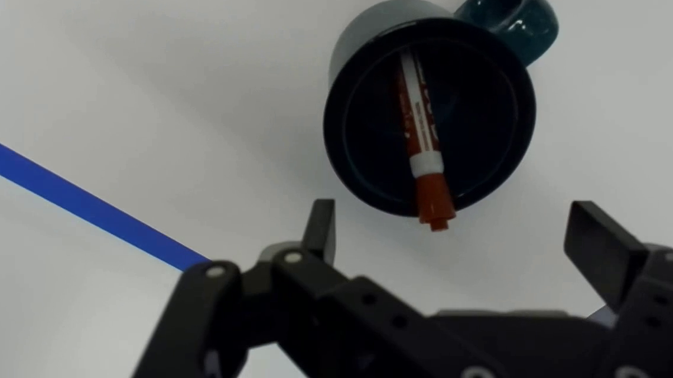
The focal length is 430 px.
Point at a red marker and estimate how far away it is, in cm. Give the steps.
Location: (420, 121)
Edges: (407, 145), (437, 138)
Span in pixels = √((437 − 407)² + (145 − 138)²) = 31 px
True span ≈ 1.6 cm
Distance = focal length × true span ÷ span in pixels = 430 × 1.6 ÷ 31 = 22.2 cm
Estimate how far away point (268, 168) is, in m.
0.310
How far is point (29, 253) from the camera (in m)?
0.330
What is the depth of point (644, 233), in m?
0.371
